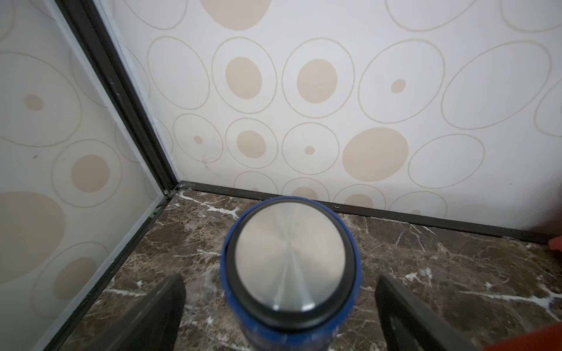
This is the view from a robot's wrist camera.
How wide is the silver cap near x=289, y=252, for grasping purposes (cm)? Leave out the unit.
4.8

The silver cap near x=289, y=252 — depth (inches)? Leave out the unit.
3.4

